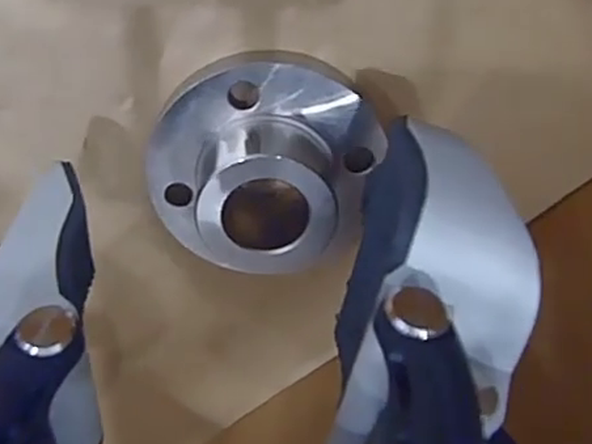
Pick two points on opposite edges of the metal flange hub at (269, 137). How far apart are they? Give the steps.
True size ≈ 5.2 cm
Endpoints: (215, 265), (304, 56)
Apparent size = √((304 − 215)² + (265 − 56)²) = 227 px
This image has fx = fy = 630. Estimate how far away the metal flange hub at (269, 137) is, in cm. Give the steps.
Depth = focal length × true size / apparent size = 630 × 5.2 / 227 = 14.4 cm
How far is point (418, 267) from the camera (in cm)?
8.7
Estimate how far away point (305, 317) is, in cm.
17.5
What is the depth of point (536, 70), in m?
0.132
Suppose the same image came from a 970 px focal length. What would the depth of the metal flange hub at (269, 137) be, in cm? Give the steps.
Depth = focal length × true size / apparent size = 970 × 5.2 / 227 = 22.2 cm
